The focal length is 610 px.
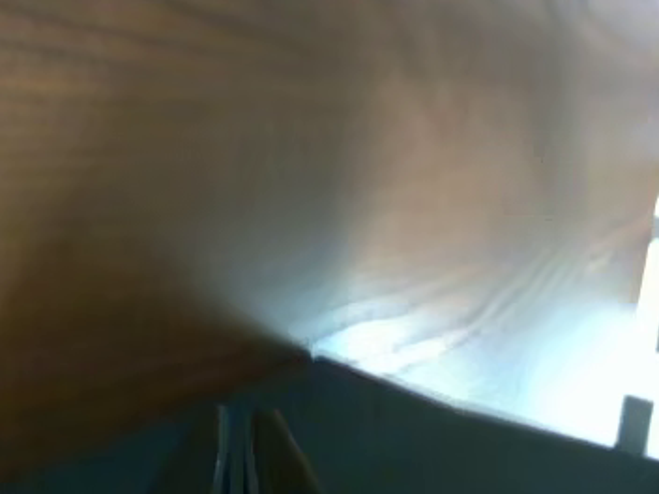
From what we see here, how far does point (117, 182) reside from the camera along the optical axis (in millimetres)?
219

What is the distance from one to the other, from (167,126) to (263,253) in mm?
83

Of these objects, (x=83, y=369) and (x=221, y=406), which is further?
(x=221, y=406)

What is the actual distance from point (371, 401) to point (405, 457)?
46mm

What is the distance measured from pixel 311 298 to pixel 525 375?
34.3cm

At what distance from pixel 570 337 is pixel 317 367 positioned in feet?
1.441

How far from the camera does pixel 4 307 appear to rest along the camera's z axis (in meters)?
0.194

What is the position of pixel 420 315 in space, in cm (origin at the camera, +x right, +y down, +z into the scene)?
(5.8, 4.5, 42.3)

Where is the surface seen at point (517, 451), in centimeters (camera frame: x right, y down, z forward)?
(7.0, 7.9, 25.0)

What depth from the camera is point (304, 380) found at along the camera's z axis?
1.002 ft

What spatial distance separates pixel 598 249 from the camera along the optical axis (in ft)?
2.292

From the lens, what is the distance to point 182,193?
0.245 metres

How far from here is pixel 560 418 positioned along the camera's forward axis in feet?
2.338

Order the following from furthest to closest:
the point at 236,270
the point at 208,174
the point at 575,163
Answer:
the point at 575,163 > the point at 236,270 > the point at 208,174

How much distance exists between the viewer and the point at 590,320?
0.730 meters

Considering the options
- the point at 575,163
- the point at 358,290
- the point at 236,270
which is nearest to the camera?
the point at 236,270

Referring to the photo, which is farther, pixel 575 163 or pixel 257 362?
pixel 575 163

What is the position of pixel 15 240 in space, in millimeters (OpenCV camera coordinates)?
(-106, -2, 192)

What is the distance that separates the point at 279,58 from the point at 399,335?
0.206 meters

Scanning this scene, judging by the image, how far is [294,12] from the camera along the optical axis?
0.903 ft

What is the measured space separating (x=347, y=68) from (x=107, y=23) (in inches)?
5.51

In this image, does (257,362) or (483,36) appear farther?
(483,36)

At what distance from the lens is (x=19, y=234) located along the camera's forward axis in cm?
19.3
